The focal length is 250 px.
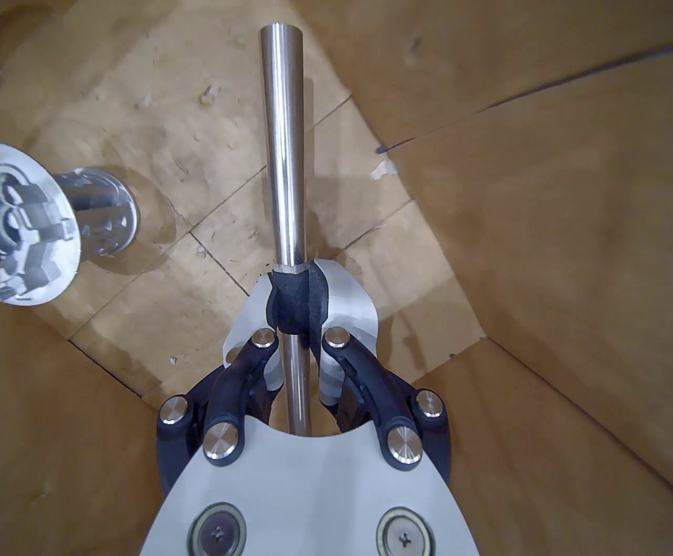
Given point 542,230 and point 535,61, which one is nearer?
point 535,61

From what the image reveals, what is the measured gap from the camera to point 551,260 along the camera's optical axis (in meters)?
0.076

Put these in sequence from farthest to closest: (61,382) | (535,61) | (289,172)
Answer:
(61,382)
(289,172)
(535,61)

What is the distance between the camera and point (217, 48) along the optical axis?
0.375 ft

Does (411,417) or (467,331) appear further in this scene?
(467,331)

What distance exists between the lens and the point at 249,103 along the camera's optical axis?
0.402ft

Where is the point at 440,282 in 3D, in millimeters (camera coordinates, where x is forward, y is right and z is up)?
(164, 79, -7)

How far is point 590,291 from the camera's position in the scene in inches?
2.68

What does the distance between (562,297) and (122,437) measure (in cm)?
23.4

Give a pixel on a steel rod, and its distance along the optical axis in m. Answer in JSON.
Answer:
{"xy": [285, 159], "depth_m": 0.098}

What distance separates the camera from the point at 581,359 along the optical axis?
0.090m

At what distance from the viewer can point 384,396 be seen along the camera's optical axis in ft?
0.227

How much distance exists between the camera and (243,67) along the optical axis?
11.8 centimetres

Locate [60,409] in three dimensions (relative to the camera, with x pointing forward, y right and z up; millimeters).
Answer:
(130, -140, -75)

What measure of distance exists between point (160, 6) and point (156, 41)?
0.65 inches

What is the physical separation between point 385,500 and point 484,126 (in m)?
0.095

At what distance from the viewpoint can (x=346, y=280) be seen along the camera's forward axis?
10.8 centimetres

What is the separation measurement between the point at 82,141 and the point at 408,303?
0.656ft
